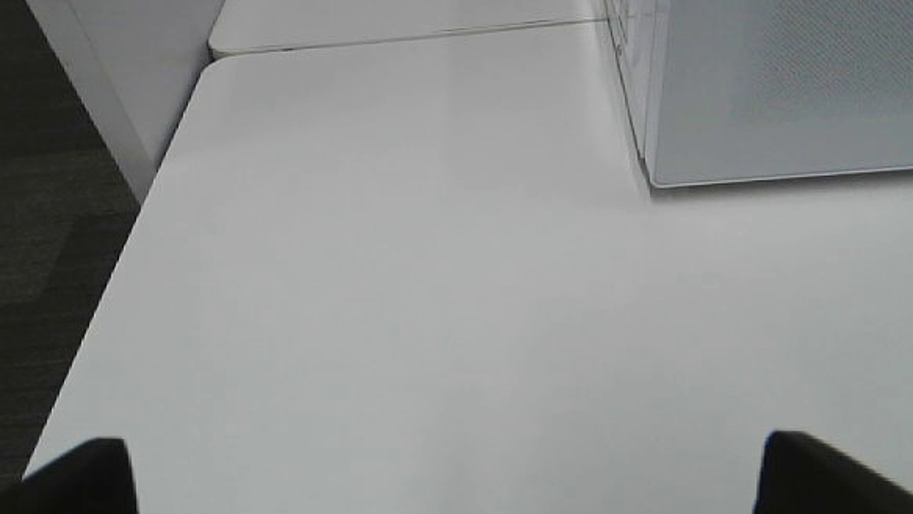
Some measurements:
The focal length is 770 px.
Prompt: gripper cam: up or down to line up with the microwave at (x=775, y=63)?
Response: up

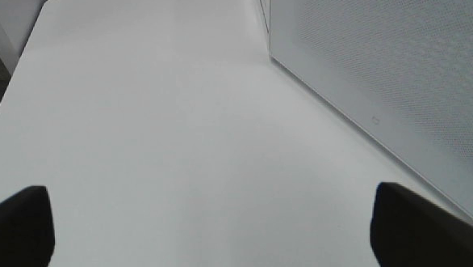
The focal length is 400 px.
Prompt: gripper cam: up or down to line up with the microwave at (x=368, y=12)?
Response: up

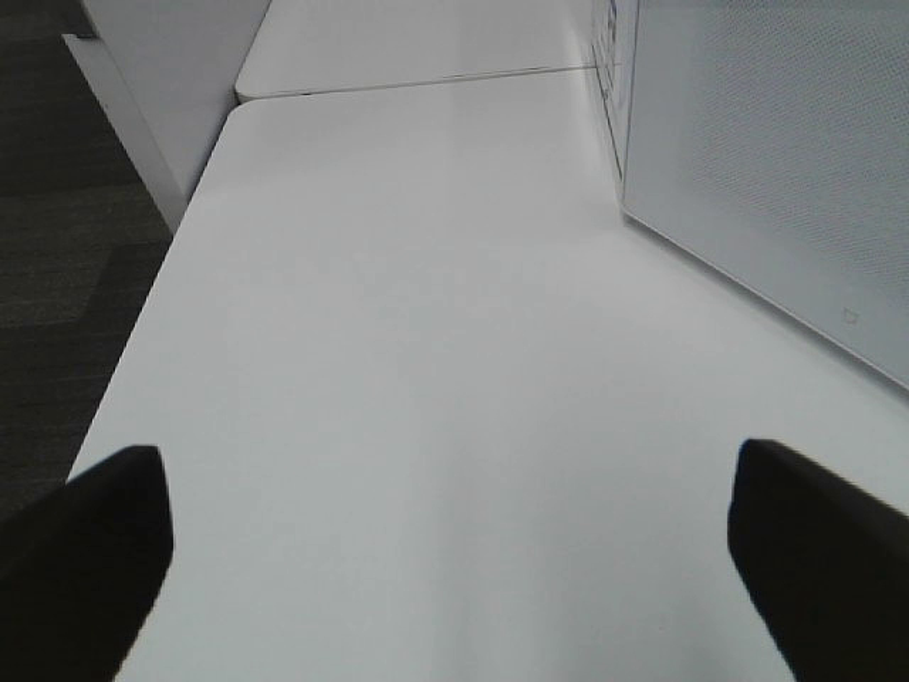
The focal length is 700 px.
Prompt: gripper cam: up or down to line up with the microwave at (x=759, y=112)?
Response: up

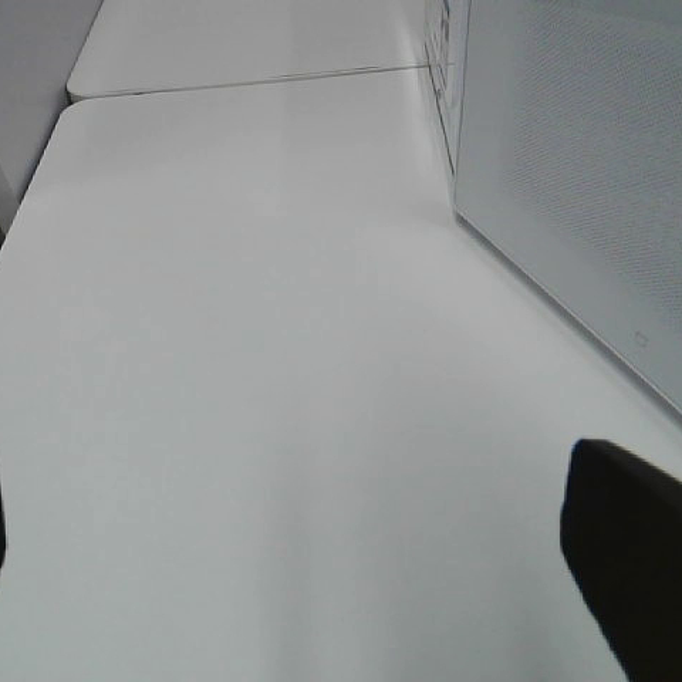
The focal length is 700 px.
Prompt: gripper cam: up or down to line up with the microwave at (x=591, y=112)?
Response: up

